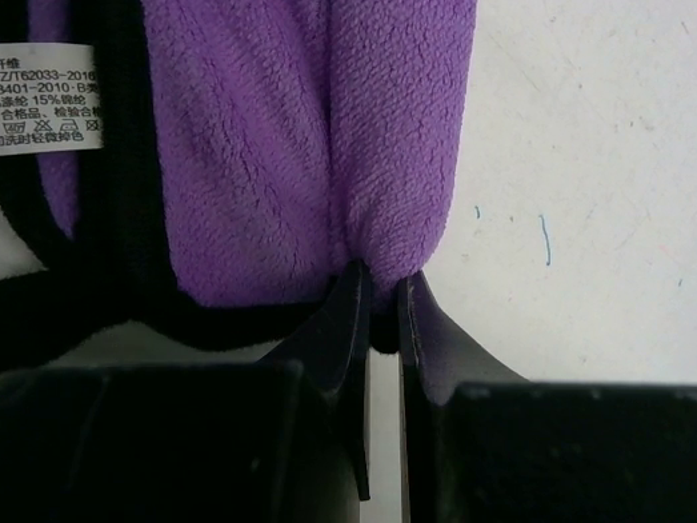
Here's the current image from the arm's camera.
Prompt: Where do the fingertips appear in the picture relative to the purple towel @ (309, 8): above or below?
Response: Below

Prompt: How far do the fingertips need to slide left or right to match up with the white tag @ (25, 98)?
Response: 6.5 centimeters to the left

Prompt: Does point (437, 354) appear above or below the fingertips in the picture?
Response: Below

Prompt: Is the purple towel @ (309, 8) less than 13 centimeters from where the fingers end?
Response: Yes

